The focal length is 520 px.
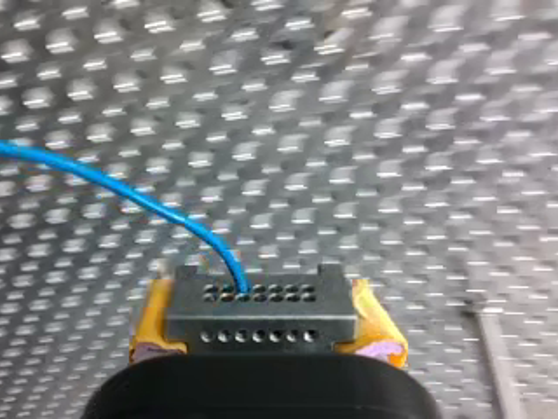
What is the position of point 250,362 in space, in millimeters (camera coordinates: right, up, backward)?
(-5, -26, -89)

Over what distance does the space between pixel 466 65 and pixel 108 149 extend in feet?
0.488

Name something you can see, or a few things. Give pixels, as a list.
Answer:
- blue cable (95, 175)

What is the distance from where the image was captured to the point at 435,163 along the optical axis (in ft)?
0.744

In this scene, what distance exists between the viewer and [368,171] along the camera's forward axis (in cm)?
23.1

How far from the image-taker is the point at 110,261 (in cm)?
27.1

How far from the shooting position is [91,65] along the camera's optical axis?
0.671 ft

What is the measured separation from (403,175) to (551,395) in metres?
0.197

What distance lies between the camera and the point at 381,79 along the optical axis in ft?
0.670

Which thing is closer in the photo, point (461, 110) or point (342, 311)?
point (342, 311)

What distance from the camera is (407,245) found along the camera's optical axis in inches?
10.09

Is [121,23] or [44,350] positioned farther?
[44,350]

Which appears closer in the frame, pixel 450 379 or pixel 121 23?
pixel 121 23

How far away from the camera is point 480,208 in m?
0.241

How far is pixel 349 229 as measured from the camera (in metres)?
0.251

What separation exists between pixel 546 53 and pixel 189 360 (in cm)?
17.5

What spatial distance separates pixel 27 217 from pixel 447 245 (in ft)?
0.674

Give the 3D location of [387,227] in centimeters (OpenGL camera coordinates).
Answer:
(5.1, -0.9, -25.0)
